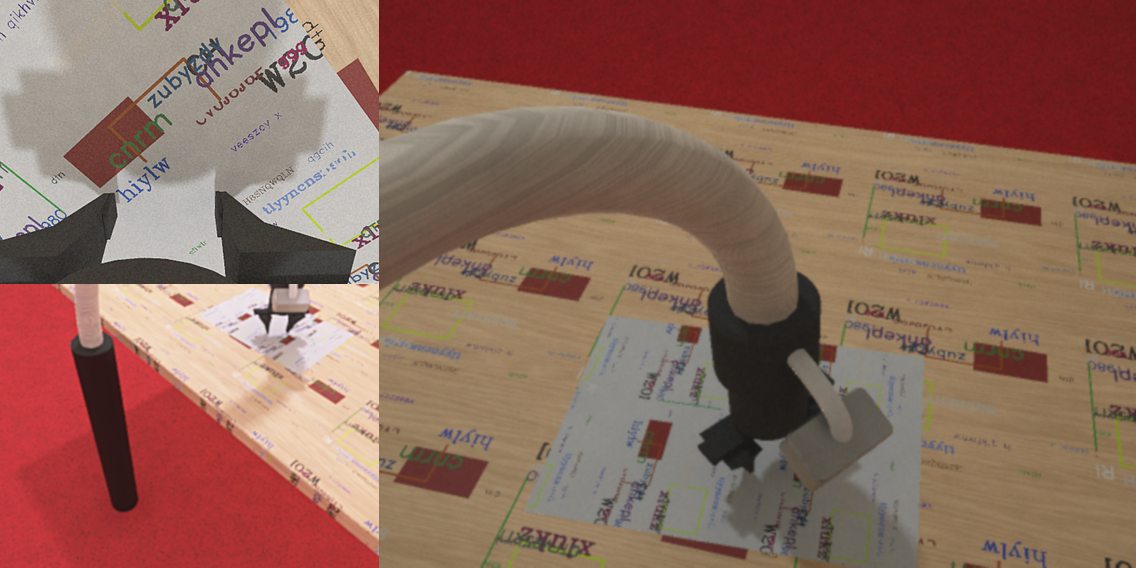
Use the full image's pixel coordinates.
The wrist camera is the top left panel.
[request] Estimate the distance between the camera and pixel column 341, row 21.
[reply] 10.3 cm
[request] What's the as-the-crow-flies distance from pixel column 222, row 81 to pixel column 323, row 15?
[reply] 4.1 cm
[request] How far is pixel column 71, row 109 from where the picture was taken?
[reply] 11.8 cm
[request] So how far away from us is pixel column 222, row 81 in this picture?
[reply] 11.3 cm
